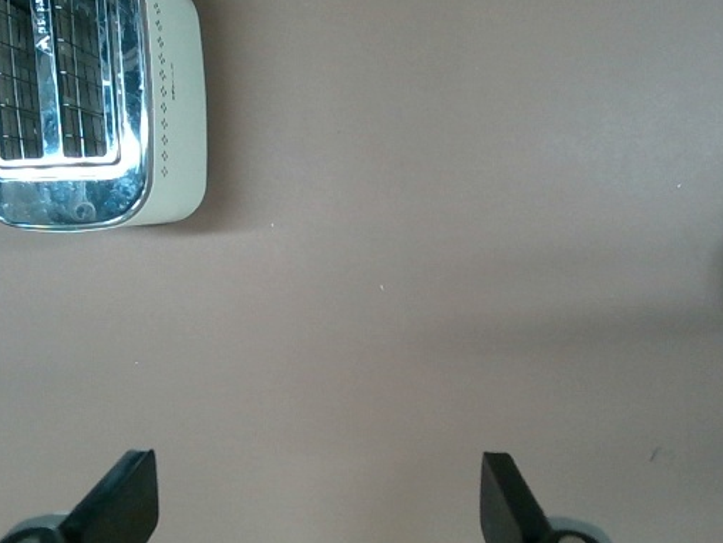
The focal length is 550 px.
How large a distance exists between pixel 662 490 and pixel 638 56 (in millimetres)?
487

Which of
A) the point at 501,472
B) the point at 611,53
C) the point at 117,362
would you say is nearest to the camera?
the point at 501,472

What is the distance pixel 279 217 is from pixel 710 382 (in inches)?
20.39

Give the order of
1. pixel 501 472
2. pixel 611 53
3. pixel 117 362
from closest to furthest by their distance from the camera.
1. pixel 501 472
2. pixel 611 53
3. pixel 117 362

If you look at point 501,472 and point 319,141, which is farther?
point 319,141

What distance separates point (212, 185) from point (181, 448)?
306 mm

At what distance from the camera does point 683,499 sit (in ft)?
2.089

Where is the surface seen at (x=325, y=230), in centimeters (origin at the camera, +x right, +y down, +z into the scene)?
(-4.0, -4.5, 60.8)

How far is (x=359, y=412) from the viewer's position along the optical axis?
2.069 feet

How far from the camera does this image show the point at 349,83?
1.938 ft

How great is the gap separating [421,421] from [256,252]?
0.267 metres

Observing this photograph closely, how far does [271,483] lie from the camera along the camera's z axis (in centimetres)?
64.2

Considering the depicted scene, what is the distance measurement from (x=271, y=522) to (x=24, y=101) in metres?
0.512

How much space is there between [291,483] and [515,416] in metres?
0.272

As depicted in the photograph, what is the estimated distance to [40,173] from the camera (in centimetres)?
43.6

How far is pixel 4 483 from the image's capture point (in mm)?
647

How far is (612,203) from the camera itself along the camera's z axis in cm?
60.1

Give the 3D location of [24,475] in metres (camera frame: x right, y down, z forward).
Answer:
(-0.403, 0.244, 0.646)

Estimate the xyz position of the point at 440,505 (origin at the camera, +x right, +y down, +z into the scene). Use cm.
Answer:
(9.2, 27.3, 64.2)

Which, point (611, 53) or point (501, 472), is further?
point (611, 53)

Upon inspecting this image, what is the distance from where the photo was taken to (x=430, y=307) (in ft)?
2.021

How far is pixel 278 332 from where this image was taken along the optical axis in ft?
2.040
